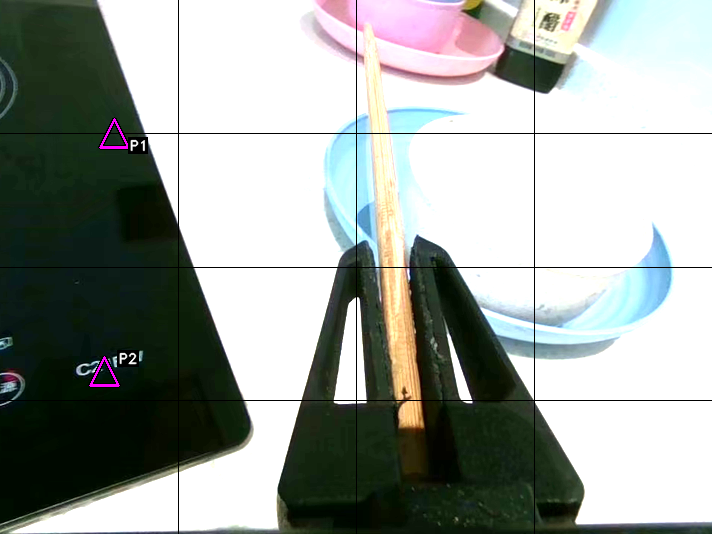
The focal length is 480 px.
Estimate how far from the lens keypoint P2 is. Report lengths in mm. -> 163 mm
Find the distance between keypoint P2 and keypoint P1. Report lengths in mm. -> 165 mm
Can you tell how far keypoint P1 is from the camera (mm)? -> 273 mm
